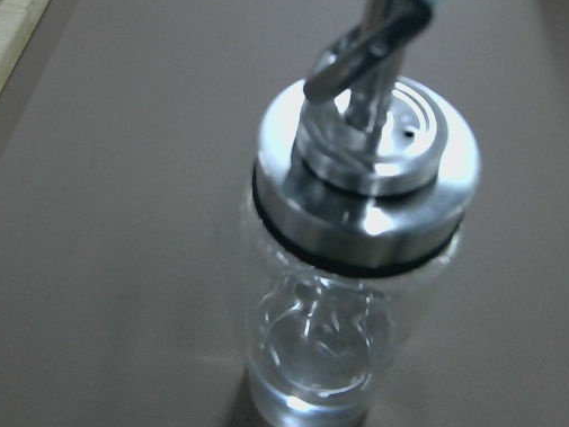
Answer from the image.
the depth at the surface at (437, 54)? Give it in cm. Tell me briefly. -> The surface at (437, 54) appears at a camera distance of 38.9cm.
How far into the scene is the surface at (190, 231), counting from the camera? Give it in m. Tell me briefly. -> Relative to the camera, the surface at (190, 231) sits at a depth of 0.292m.
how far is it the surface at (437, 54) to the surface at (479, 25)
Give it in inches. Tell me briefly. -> The Euclidean distance from the surface at (437, 54) to the surface at (479, 25) measures 2.2in.
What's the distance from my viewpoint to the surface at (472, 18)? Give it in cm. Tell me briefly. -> In this image, the depth of the surface at (472, 18) is roughly 41.7cm.
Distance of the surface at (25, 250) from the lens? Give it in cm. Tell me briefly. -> The surface at (25, 250) lies at roughly 28.0cm from the camera.
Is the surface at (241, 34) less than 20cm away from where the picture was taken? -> nope
